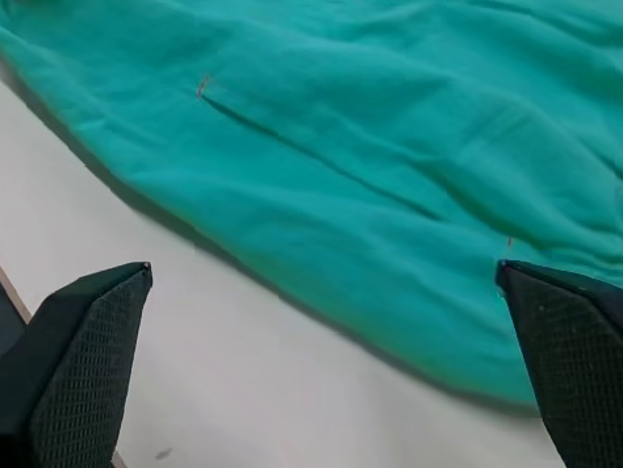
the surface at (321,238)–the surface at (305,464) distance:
75 mm
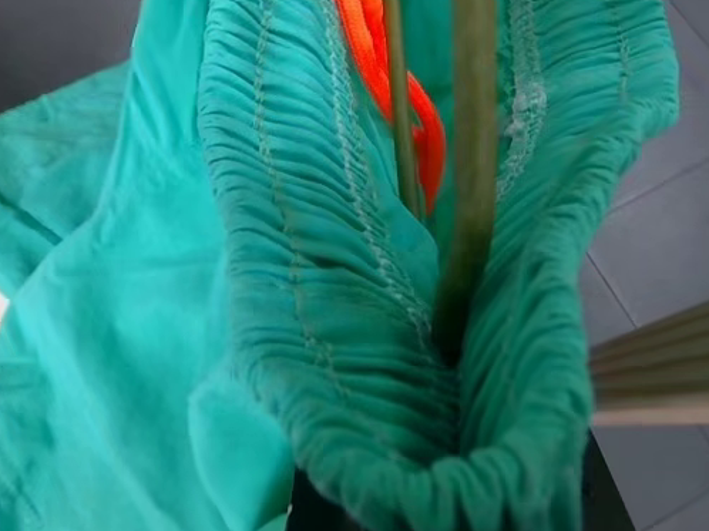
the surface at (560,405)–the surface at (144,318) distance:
171 mm
